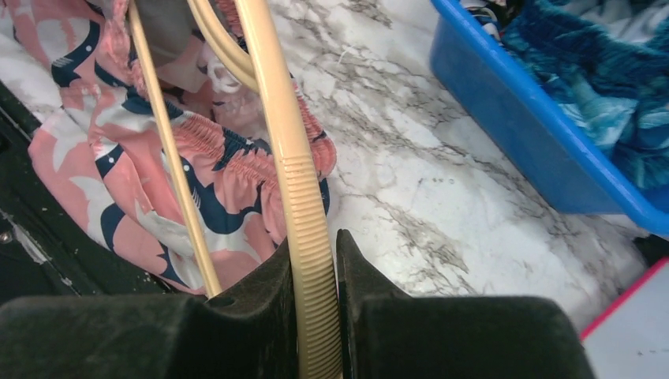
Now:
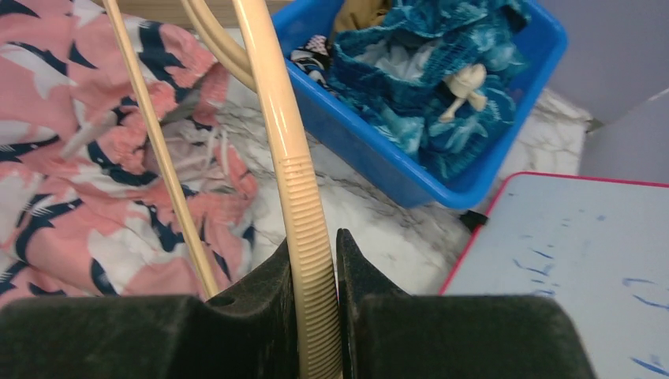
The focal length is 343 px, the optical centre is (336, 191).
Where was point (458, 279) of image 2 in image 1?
[616, 320]
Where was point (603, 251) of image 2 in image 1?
out of view
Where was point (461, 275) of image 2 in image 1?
[619, 315]
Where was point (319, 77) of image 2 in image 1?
[493, 32]
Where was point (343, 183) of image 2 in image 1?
[486, 167]
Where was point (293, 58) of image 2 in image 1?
[463, 6]
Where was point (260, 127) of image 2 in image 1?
[402, 87]
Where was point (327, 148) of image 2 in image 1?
[475, 123]
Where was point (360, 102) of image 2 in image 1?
[544, 69]
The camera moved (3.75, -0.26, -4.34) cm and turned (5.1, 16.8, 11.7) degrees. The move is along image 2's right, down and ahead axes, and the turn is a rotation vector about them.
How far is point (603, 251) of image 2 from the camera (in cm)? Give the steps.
In image 1: out of view, so can't triangulate
Depth ≈ 37.3 cm
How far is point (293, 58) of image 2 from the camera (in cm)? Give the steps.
In image 1: (463, 6)
Lens distortion: small
Corrected for the turn = (463, 6) rotated by (-5.1, -16.8, -11.7) degrees = (322, 41)
Shift in x = 322 - 293 = 29 px
Pixels from centre = 322 - 336 = -14 px
Depth = (focal length · move right - pixels from centre · move ahead) / shift = (343 · 3.75 - (-14) · (-4.34)) / 29 = (1286.25 - 60.76) / 29 = 1225.49 / 29 = 42.3 cm
